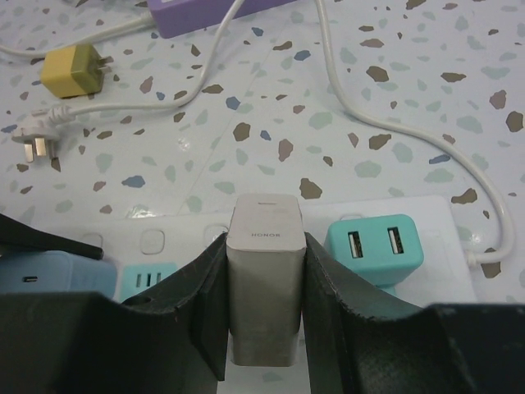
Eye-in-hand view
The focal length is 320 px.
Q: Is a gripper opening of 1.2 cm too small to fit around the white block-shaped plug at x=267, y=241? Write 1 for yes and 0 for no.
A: 1
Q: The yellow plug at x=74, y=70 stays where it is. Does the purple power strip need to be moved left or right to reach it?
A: Left
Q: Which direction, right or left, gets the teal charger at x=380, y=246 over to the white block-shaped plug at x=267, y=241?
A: Left
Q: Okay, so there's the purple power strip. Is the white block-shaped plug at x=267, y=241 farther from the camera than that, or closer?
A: Closer
